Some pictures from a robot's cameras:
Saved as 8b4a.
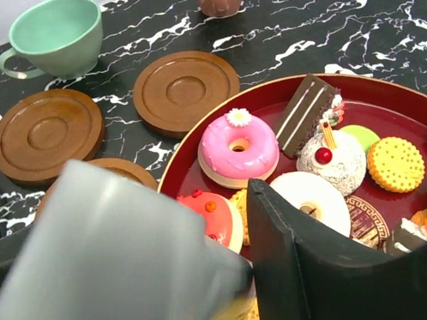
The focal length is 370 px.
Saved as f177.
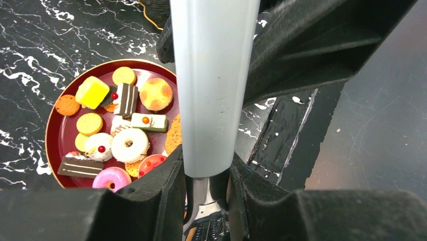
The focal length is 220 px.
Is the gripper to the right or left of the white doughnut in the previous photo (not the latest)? Left.
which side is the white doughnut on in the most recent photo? Left.
